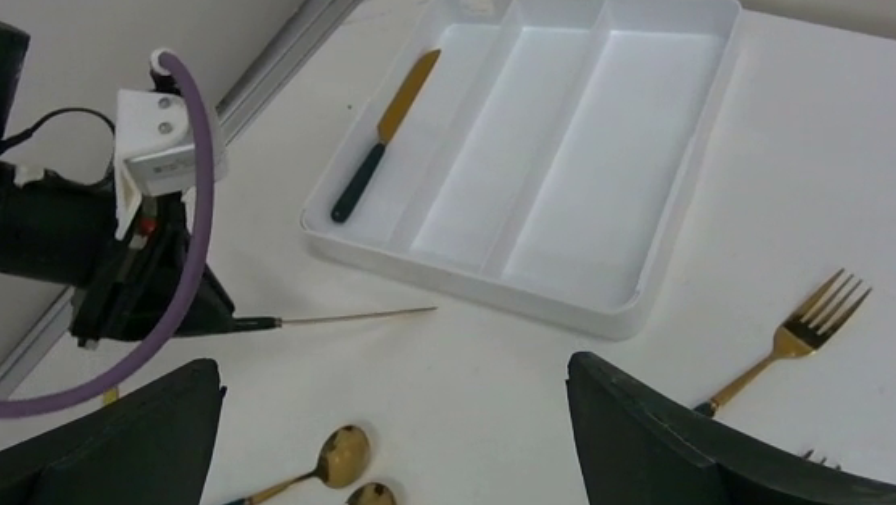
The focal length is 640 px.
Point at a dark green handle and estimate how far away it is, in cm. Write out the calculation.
Pixel: (342, 210)
Endpoints: (334, 222), (385, 143)
Size in the image = √((385 − 334)² + (222 − 143)²) = 94 px
Actual size ≈ 8.4 cm
Depth = focal length × actual size / size in the image = 640 × 8.4 / 94 = 57.2 cm
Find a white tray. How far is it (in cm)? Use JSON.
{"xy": [529, 192], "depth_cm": 47.0}
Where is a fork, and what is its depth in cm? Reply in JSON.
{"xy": [819, 318], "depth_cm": 36.8}
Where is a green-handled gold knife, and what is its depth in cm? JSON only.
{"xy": [414, 81], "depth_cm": 57.1}
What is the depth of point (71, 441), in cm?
9.4
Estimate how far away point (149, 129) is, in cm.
29.3
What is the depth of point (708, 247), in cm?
41.3
